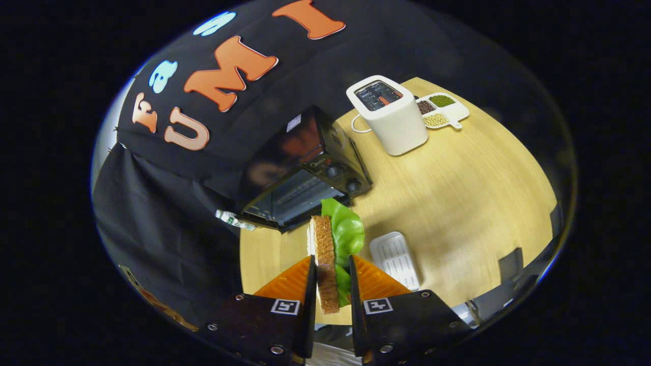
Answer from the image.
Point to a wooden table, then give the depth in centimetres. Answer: x=457, y=203, 27 centimeters
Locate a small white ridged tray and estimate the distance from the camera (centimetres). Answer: x=395, y=259, 28 centimeters
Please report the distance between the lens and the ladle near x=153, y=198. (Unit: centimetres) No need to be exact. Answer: No ladle visible.
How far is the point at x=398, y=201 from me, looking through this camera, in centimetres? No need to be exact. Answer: 35 centimeters.
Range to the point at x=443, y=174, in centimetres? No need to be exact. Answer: 31 centimeters.
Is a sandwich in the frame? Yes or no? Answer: Yes.
